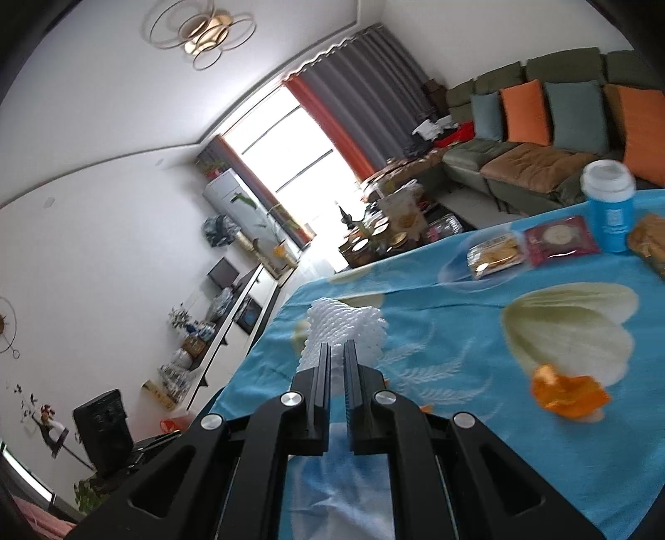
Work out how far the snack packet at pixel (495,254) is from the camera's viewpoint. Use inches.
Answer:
Looking through the camera, the snack packet at pixel (495,254) is about 8.9 in away.
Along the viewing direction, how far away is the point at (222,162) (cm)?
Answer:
From the lens, the point at (222,162) is about 314.1 cm away.
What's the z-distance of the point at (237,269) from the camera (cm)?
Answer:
From where the picture was taken, the point at (237,269) is about 305.6 cm away.
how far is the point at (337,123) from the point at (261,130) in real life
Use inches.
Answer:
The 3D distance between the point at (261,130) and the point at (337,123) comes to 47.2 in.
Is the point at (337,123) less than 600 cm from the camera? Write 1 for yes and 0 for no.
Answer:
1
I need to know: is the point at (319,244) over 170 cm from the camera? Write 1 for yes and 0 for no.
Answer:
1
